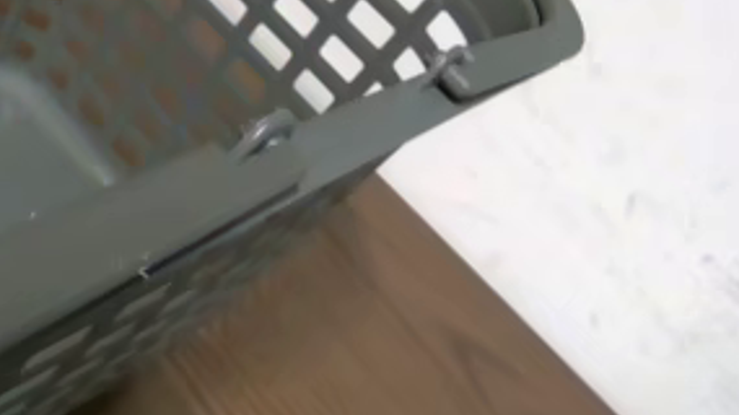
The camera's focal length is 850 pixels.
Hey, which is nearer the camera, the spot at (737,276) or the spot at (400,71)? The spot at (400,71) is closer to the camera.
Say how far the spot at (408,284) is from the spot at (579,237). Answer in centimetres. roughly 14.5 cm
Estimate depth: the spot at (551,322). Answer in centimetres. Approximately 75.4 cm.
distance camera the spot at (579,237)
Answer in centimetres. 72.6 cm, roughly.
Length of the straight line joining the spot at (737,276) and the spot at (714,390) (centimetres)? Roughly 9.5 cm in a straight line.
Depth estimate for the spot at (703,123), please. Answer in centimetres. Its depth is about 66.7 cm.
